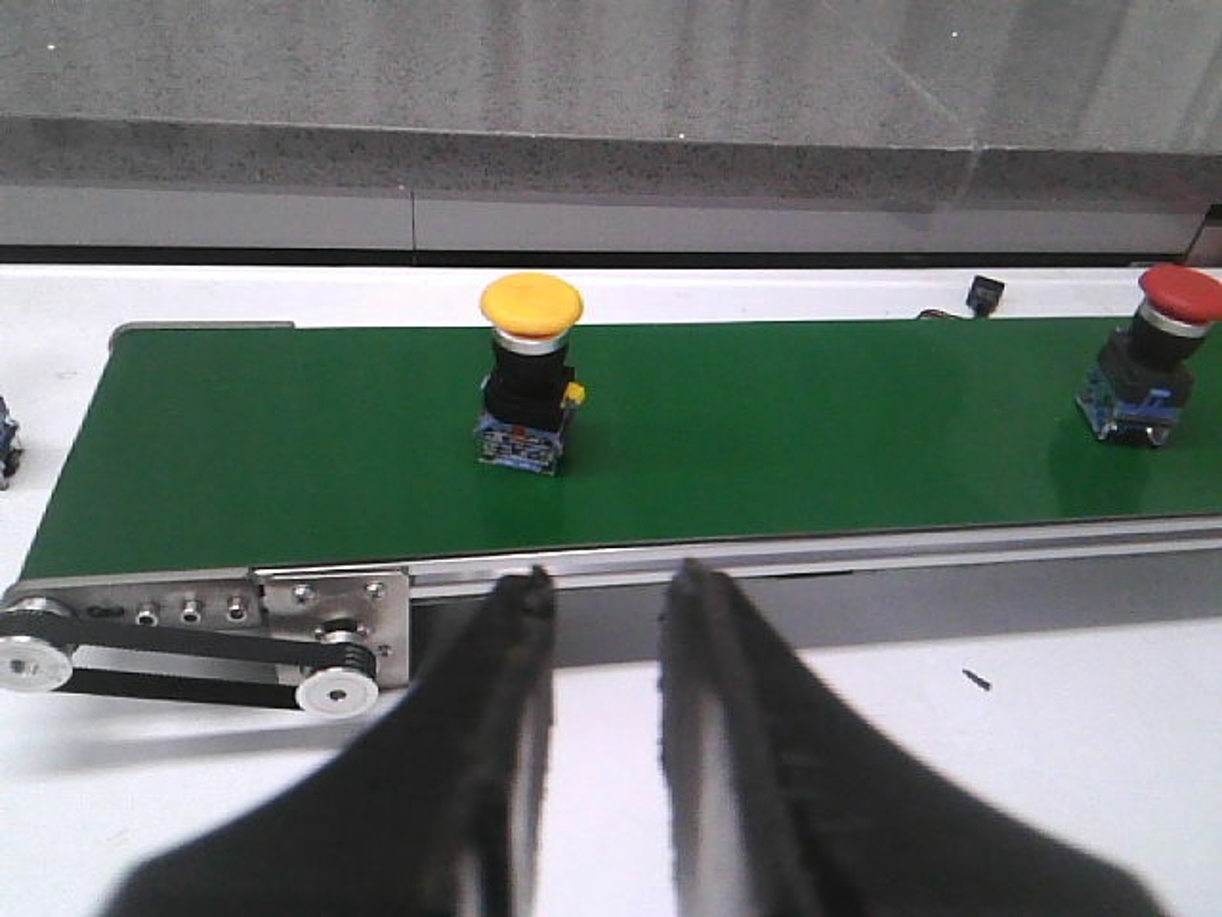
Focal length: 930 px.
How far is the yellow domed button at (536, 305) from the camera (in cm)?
34.8
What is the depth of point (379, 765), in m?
0.071
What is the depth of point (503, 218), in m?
0.623
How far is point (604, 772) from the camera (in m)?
0.357
